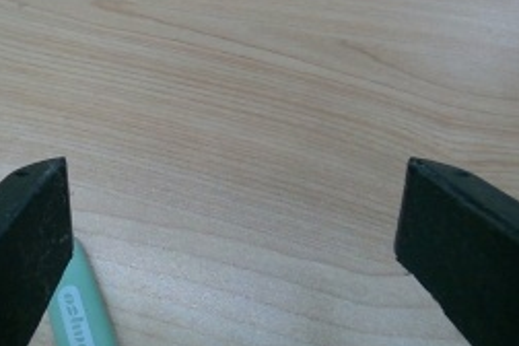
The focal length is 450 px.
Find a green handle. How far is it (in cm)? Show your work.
Pixel: (85, 318)
Endpoints: (54, 333), (110, 318)
Apparent size = sqrt((110 - 54)^2 + (333 - 318)^2) = 58 px
True size: about 1.7 cm
Depth = focal length * true size / apparent size = 450 * 1.7 / 58 = 13.2 cm
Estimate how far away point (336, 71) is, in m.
0.191
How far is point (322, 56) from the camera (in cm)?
19.6
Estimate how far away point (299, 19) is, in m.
0.206
